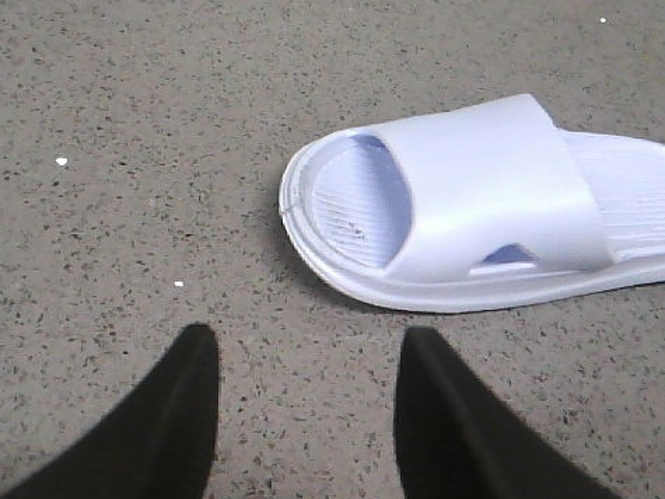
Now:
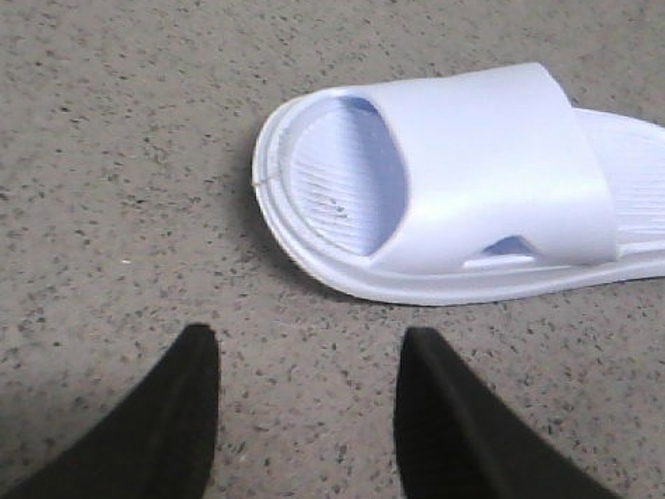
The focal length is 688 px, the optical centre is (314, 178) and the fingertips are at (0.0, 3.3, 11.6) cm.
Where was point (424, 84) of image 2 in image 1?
[426, 120]
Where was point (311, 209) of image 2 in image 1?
[331, 232]
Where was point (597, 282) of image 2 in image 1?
[606, 288]
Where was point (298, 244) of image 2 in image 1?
[321, 261]
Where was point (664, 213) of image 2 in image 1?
out of view
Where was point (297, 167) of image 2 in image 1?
[318, 198]
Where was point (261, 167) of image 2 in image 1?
[285, 198]
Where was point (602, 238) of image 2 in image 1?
[594, 244]
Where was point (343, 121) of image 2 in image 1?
[359, 157]
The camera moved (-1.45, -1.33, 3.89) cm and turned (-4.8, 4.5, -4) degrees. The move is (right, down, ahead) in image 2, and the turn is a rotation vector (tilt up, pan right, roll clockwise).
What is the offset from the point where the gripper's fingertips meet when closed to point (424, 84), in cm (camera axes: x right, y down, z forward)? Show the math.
Same point in image 1: (426, 120)
Lens distortion: small
With the camera's turn undone = (426, 120) rotated by (4.8, -4.5, 4) degrees = (378, 68)
Parallax in x = 378 − 424 = -46 px
Pixels from centre = 378 − 314 = 64 px
Depth = (focal length × move right − pixels from centre × move ahead) / parallax = (688 × (-1.45) − 64 × 3.89) / (-46) = (-997.6 − 248.96) / (-46) = -1246.56 / (-46) = 27.1 cm
Right of the camera = (x − centre x) × depth / focal length = (424 − 314) × 27.1 / 688 = 4.3 cm
Down from the camera = (y − centre y) × depth / focal length = (84 − 178) × 27.1 / 688 = -3.7 cm
Offset = (right, down, depth) − fingertips = (4.3, -3.7, 27.1) − (0.0, 3.3, 11.6) = (4.3, -7.0, 15.5) cm
Between the fingers? no
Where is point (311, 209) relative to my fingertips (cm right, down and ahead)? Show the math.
Same point in image 1: (331, 232)
Lens distortion: small
With the camera's turn undone = (331, 232) rotated by (4.8, -4.5, 4) degrees = (275, 173)
Parallax in x = 275 − 311 = -36 px
Pixels from centre = 275 − 314 = -39 px
Depth = (focal length × move right − pixels from centre × move ahead) / parallax = (688 × (-1.45) − (-39) × 3.89) / (-36) = (-997.6 − (-151.71)) / (-36) = -845.89 / (-36) = 23.5 cm
Right of the camera = (x − centre x) × depth / focal length = (311 − 314) × 23.5 / 688 = -0.1 cm
Down from the camera = (y − centre y) × depth / focal length = (209 − 178) × 23.5 / 688 = 1.1 cm
Offset = (right, down, depth) − fingertips = (-0.1, 1.1, 23.5) − (0.0, 3.3, 11.6) = (-0.1, -2.2, 11.9) cm
Between the fingers? no
